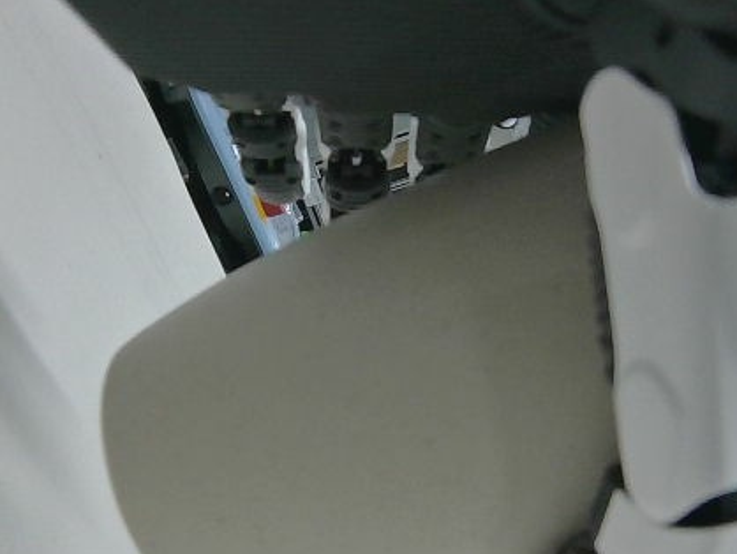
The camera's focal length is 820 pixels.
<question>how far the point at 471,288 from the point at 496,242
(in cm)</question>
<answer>0.7 centimeters</answer>
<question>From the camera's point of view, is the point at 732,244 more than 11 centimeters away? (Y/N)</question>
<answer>N</answer>
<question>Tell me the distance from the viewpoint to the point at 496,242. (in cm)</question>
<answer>11.0 centimeters</answer>
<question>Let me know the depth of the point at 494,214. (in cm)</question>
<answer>11.2 centimeters</answer>
